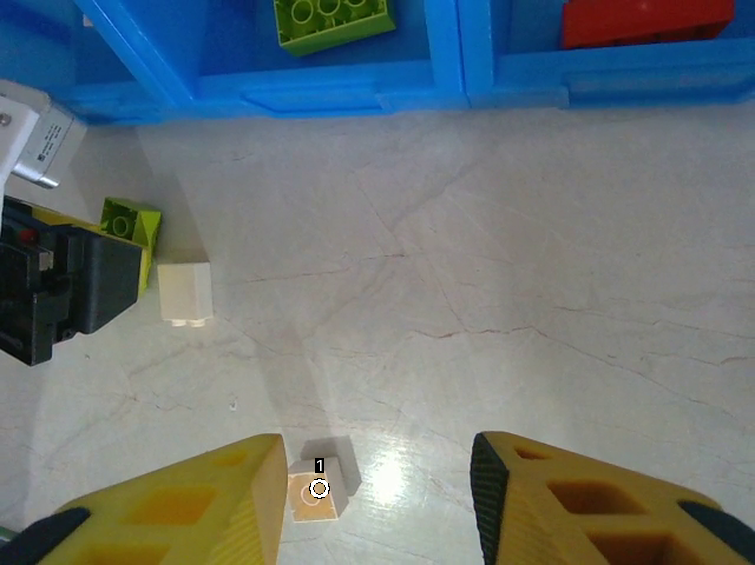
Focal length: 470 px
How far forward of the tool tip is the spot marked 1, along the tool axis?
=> 5.1 inches
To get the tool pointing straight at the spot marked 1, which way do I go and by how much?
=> Left 1.4 inches and down 6.4 inches
